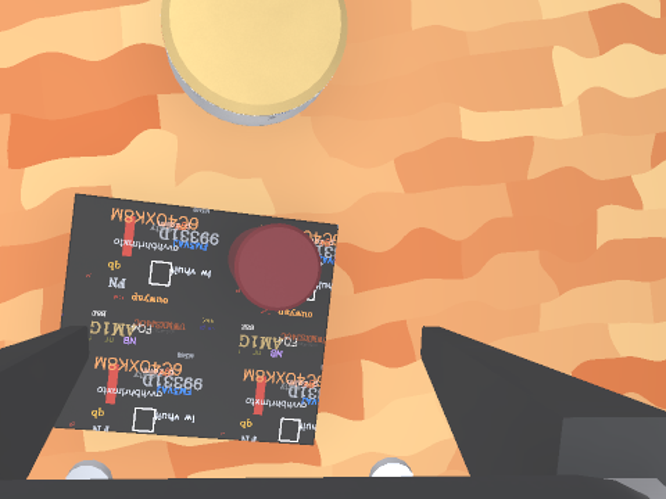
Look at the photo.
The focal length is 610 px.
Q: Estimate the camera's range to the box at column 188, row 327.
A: about 10.7 inches
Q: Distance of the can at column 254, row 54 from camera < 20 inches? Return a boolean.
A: true
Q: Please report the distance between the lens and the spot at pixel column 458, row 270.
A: about 13.0 inches
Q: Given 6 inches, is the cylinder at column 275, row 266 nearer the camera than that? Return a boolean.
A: false
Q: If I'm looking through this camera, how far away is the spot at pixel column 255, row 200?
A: about 12.2 inches
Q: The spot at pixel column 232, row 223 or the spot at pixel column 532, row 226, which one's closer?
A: the spot at pixel column 232, row 223
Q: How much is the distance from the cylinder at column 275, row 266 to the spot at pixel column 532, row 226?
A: about 7.4 inches
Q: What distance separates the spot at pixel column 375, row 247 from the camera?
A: about 12.7 inches
